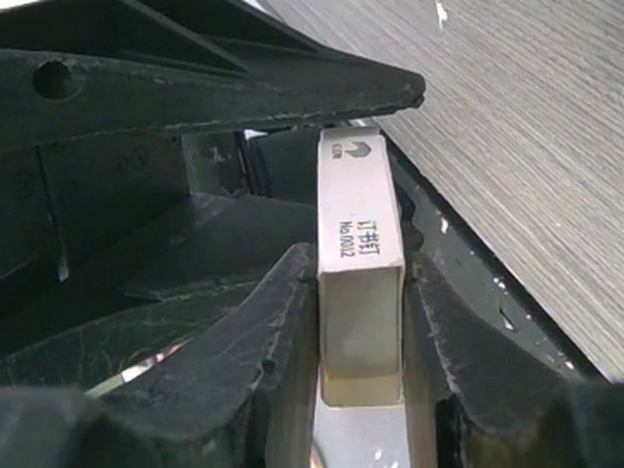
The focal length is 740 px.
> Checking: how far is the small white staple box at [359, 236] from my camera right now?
131 millimeters
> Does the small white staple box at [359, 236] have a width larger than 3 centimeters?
no
